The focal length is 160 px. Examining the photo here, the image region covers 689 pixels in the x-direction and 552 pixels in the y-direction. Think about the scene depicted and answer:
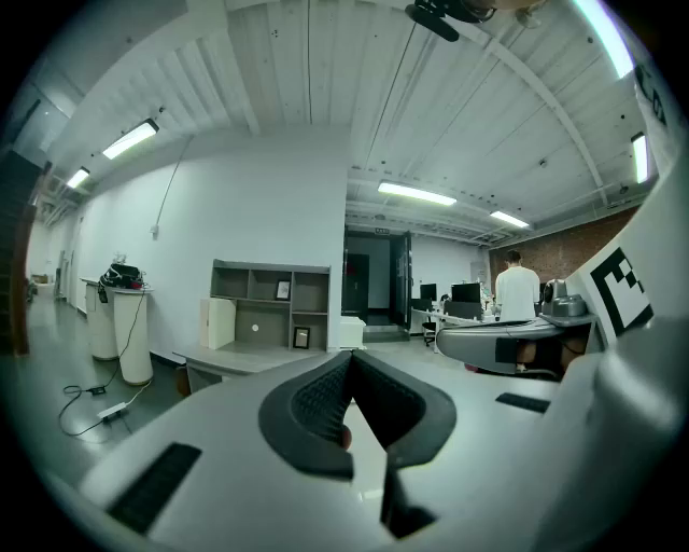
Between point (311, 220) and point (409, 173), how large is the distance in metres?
1.770

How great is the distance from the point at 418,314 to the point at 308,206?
133.43 inches

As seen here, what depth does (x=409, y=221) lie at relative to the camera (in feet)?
11.606

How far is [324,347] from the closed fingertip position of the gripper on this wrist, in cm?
109.9

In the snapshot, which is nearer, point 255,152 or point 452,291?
point 255,152

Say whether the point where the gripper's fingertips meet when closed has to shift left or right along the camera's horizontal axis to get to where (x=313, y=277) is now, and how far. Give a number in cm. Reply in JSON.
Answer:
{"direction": "left", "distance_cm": 24.2}

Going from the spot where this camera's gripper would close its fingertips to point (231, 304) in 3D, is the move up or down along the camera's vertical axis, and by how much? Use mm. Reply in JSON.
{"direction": "down", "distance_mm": 149}

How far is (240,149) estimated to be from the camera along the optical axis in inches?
45.15

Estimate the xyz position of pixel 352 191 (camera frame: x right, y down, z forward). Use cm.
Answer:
(9.3, -138.1, 252.2)

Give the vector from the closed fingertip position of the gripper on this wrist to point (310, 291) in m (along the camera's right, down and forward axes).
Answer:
(-0.263, 0.063, 1.017)

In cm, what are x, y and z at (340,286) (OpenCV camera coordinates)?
(-4.4, 8.0, 116.5)

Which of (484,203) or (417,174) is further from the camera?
(484,203)

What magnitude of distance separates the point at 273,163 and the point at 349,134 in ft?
2.592

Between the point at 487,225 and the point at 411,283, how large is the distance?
98.13 inches

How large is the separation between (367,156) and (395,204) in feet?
3.853

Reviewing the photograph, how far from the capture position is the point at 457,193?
2304mm

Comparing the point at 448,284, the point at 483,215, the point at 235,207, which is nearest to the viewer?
the point at 235,207

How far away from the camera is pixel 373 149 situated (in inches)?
65.48

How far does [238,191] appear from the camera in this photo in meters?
1.116

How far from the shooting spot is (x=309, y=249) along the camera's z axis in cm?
115.5

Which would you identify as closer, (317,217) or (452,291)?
(317,217)

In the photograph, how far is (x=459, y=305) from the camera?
2248mm

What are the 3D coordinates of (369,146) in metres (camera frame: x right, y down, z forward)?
(0.268, -1.514, 1.619)

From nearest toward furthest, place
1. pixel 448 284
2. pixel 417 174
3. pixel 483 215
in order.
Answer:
pixel 417 174
pixel 483 215
pixel 448 284

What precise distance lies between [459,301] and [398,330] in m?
1.805

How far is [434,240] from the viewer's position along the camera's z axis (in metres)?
3.982

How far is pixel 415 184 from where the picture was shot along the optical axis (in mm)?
2200
